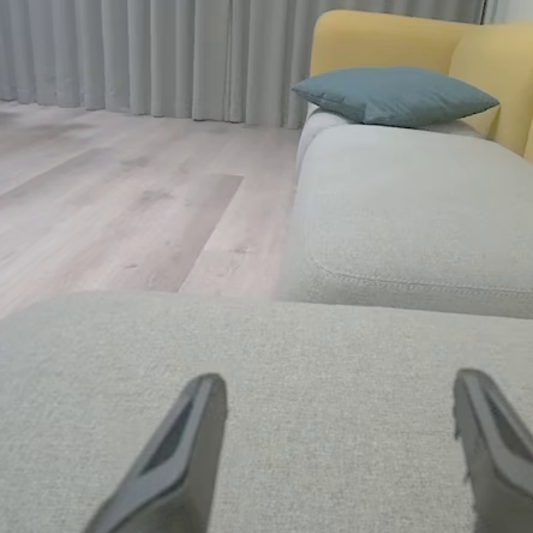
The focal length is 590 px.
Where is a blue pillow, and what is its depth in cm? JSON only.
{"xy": [376, 95], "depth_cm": 167.7}
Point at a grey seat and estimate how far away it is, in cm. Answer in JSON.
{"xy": [435, 227], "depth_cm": 77.1}
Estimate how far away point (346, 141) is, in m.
1.333
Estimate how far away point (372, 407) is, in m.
0.360
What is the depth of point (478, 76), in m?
2.126
